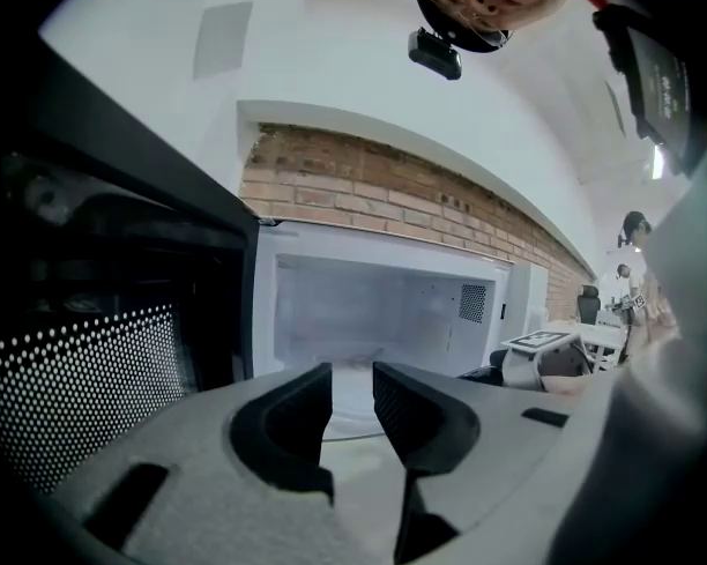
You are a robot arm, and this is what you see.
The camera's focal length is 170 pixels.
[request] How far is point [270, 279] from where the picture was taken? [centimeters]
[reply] 14.4cm
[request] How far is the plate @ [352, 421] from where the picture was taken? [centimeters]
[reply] 17.6cm
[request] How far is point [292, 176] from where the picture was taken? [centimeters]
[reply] 47.1cm
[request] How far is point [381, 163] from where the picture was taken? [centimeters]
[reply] 54.0cm
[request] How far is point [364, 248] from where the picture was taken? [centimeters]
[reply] 16.0cm
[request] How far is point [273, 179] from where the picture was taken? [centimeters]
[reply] 45.7cm
